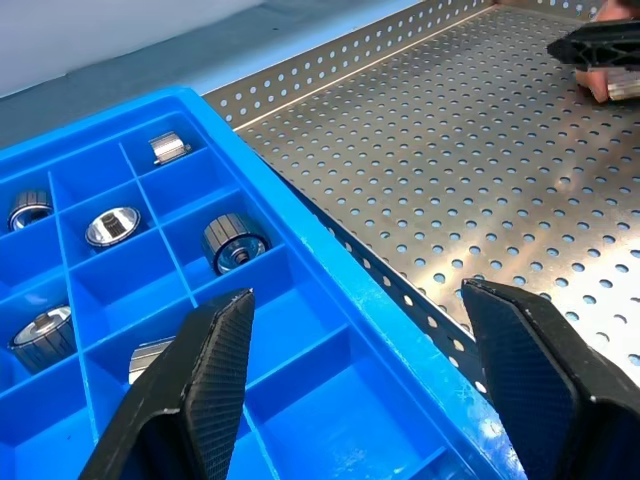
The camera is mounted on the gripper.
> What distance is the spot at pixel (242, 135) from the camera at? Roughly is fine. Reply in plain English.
From the lens, the spot at pixel (242, 135) is about 36cm away.
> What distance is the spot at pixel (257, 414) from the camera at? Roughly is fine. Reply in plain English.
From the lens, the spot at pixel (257, 414) is about 16cm away.
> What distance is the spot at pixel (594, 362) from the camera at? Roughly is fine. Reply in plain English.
From the lens, the spot at pixel (594, 362) is about 6cm away.
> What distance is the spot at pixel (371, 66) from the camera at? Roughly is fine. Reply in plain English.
From the lens, the spot at pixel (371, 66) is about 42cm away.
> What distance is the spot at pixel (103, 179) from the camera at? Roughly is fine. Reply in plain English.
From the lens, the spot at pixel (103, 179) is about 29cm away.
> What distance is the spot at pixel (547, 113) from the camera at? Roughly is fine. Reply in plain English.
From the lens, the spot at pixel (547, 113) is about 32cm away.
